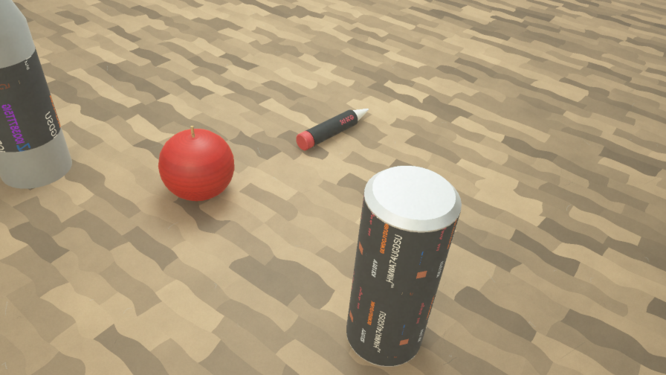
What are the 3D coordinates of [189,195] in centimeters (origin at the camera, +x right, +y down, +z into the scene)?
(-12.1, 0.7, 43.6)

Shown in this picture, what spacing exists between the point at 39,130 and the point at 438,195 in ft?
1.137

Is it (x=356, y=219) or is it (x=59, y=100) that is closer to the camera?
(x=356, y=219)

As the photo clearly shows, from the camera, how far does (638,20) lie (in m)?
0.876

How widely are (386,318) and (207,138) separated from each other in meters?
0.222

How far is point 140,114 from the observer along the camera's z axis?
22.17 inches

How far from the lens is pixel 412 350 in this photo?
0.340 meters

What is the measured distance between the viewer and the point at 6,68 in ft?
1.292

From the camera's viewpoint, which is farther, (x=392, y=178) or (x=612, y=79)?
(x=612, y=79)

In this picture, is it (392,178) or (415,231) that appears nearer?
(415,231)

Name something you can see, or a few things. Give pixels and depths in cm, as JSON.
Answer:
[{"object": "marker", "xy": [328, 129], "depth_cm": 53.6}, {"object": "can", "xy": [399, 262], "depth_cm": 27.9}]

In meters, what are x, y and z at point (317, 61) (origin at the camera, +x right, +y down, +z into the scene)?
(-0.021, -0.167, 0.686)

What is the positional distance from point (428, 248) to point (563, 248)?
22.8cm

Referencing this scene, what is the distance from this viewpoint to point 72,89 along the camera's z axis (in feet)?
1.946

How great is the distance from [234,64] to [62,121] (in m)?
0.217

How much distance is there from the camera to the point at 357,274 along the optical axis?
0.311 m

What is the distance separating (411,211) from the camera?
0.877 feet

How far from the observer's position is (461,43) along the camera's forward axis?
759 mm
